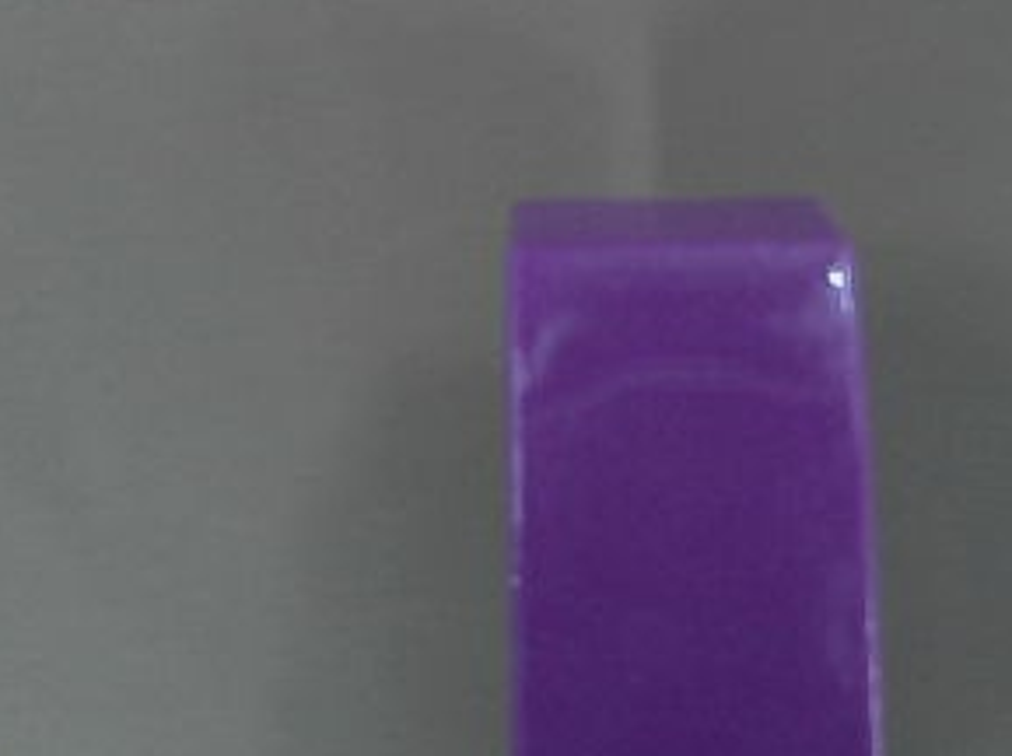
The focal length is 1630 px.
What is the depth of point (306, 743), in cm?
19.5
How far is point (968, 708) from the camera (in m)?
0.201
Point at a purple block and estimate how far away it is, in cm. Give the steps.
Location: (695, 607)
Edges: (515, 598), (872, 594)
Size in pixels = √((872 - 515)² + (598 - 594)²) = 357 px
Real size ≈ 3.0 cm
Depth = focal length × real size / size in pixels = 1630 × 3.0 / 357 = 13.7 cm
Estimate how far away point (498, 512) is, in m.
0.192
